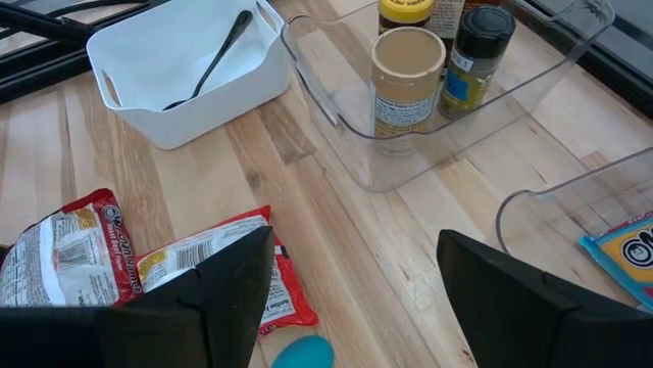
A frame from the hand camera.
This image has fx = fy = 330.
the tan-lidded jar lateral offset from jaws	2.2 inches right
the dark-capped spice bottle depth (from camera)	11.4 inches
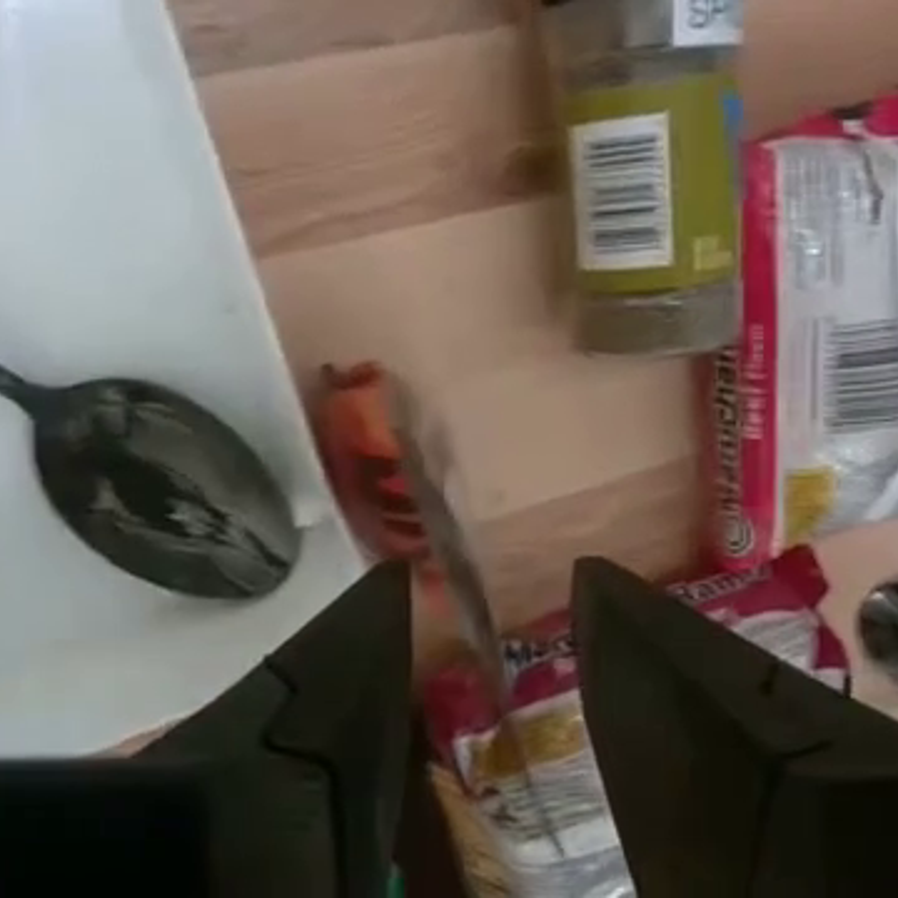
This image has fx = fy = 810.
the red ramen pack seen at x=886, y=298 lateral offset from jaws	4.4 inches right
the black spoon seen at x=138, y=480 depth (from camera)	7.4 inches
